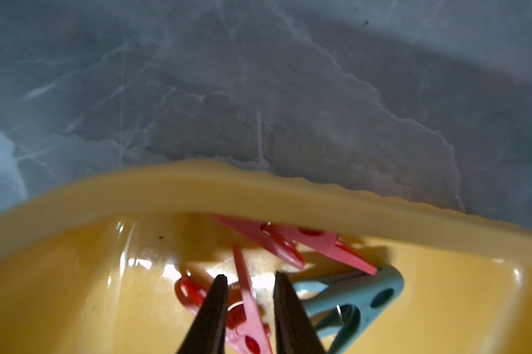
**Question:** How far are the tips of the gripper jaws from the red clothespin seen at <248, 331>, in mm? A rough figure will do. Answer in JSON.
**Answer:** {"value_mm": 31}

